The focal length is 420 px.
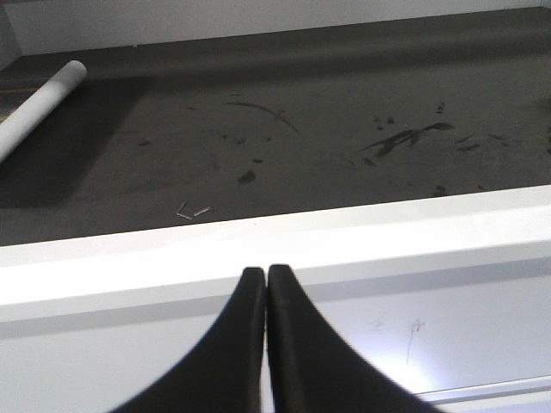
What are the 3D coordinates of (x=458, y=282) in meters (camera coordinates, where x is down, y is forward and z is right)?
(0.080, 0.361, 0.163)

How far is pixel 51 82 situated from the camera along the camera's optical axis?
67.6 cm

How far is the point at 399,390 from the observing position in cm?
6.3

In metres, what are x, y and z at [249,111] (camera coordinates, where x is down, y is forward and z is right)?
(-0.109, 0.608, -0.021)

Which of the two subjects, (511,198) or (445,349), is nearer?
(511,198)

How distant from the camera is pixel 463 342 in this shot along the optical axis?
1.324ft

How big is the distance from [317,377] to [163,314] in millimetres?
304

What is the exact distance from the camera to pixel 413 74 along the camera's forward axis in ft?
2.231

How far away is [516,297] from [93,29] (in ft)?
3.112

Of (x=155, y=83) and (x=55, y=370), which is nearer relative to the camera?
(x=55, y=370)

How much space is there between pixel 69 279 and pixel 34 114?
363 mm

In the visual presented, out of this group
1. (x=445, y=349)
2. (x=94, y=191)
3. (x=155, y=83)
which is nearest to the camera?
(x=445, y=349)

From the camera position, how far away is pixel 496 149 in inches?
18.23

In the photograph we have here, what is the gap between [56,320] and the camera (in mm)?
343

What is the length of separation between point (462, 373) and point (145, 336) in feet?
1.025

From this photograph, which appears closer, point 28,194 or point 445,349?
point 445,349

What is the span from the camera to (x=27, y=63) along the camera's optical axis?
92.4cm

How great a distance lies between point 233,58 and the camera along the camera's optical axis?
2.749 ft

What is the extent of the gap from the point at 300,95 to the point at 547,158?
332mm

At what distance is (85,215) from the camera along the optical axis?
1.393ft

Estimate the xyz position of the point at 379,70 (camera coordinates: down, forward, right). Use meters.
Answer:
(-0.195, 0.709, 0.191)

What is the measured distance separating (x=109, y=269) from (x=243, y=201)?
14.0 centimetres

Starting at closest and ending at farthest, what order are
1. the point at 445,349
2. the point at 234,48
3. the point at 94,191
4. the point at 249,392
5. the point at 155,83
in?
the point at 249,392 < the point at 445,349 < the point at 94,191 < the point at 155,83 < the point at 234,48
